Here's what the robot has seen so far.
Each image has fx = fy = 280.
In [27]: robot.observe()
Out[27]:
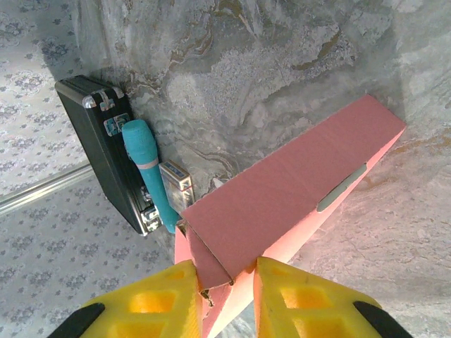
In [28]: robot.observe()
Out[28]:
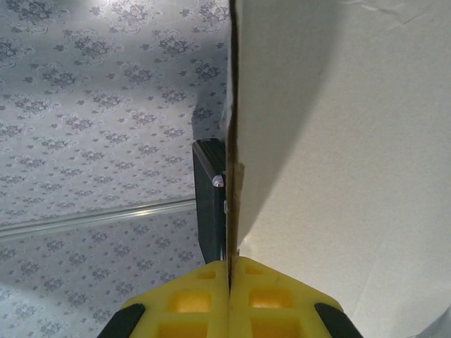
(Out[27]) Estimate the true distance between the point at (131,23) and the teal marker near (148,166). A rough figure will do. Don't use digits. one hundred ninety-nine millimetres
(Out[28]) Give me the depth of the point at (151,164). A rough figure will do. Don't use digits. seven hundred fifty-one millimetres
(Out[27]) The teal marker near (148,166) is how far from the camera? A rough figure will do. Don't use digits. four hundred thirty-one millimetres
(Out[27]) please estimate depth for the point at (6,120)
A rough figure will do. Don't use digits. five hundred ninety-three millimetres
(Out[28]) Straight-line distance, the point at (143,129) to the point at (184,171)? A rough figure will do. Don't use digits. two hundred thirty-one millimetres
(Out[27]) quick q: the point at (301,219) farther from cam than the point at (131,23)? nope
